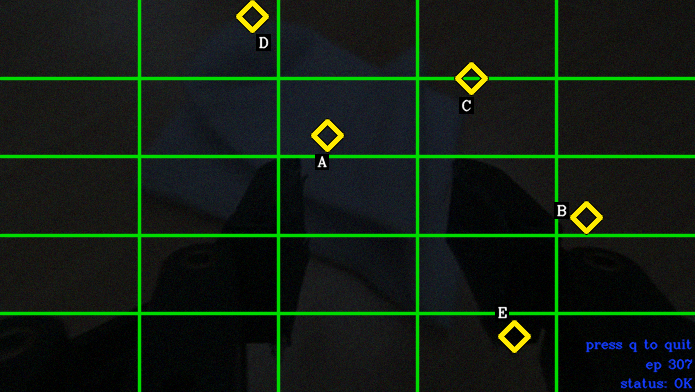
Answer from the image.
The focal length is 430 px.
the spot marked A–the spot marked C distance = 8.1 centimeters
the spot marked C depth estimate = 20.7 centimeters
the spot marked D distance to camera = 22.6 centimeters
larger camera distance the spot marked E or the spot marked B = The spot marked B
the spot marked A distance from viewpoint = 17.8 centimeters
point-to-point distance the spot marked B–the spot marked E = 11.1 centimeters
